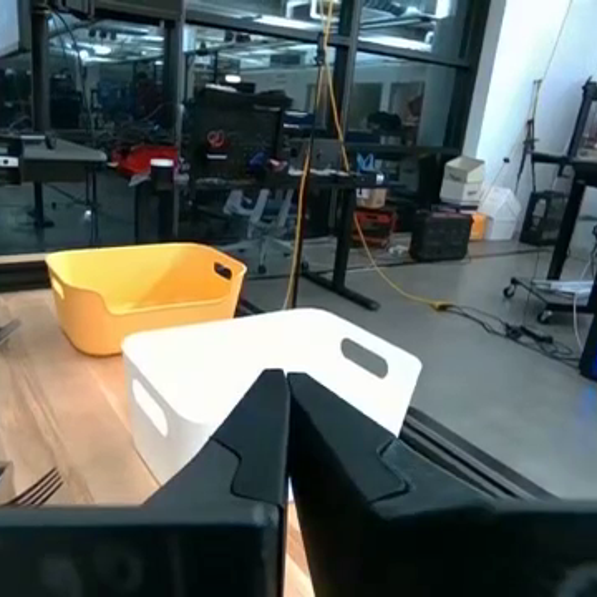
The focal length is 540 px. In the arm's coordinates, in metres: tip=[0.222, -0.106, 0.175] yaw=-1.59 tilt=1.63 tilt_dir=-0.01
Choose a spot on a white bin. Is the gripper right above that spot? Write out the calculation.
White bin: at (194, 365)
Spot straight below the gripper: below the image
Error right in the image ~ -0.037 m
Error up in the image ~ 0.297 m
Image right, in the arm's axes = (cos(yaw), sin(yaw)) = (cos(-1.59), sin(-1.59)) = (-0.019, -1.000)
Image up, in the arm's axes = (-sin(yaw), cos(yaw)) = (1.000, -0.019)
Move = error right * image right + error up * image up = -0.037 * (-0.019, -1.000) + 0.297 * (1.000, -0.019) = (0.298, 0.031) m
New position = tip + move = (0.222, -0.106) + (0.298, 0.031) = (0.520, -0.075) m
Length of the move = sqrt(0.298**2 + 0.031**2) = 0.300 m
Lined up (within 0.02 m)? 0.300 >= 0.02, so no
